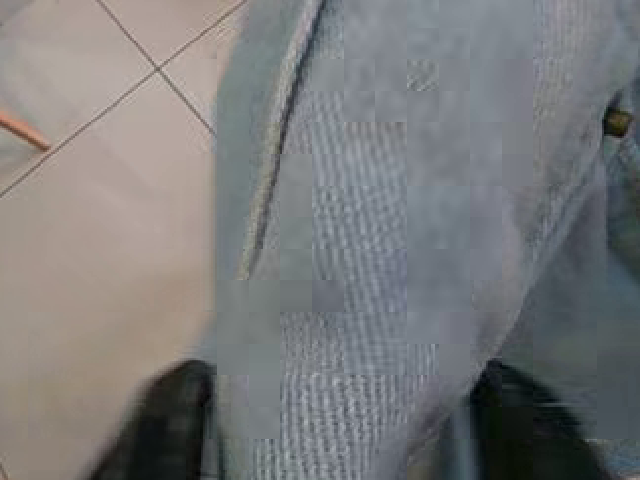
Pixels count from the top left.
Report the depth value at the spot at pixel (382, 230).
approx. 3.2 in
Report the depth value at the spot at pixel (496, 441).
approx. 3.6 in
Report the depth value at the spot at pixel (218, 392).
approx. 3.5 in
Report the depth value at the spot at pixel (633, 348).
approx. 5.8 in
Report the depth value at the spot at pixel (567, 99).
approx. 3.9 in
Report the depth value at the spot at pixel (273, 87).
approx. 3.6 in
